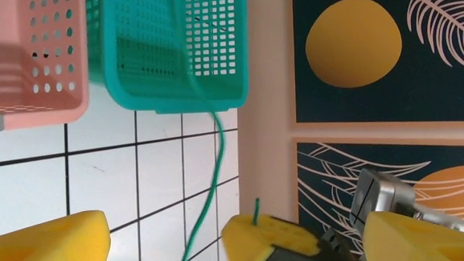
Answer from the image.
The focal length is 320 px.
From where this photo was taken, how far away is the pink basket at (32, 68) (cm)?
=> 28.3 cm
left or right for the pink basket
=> left
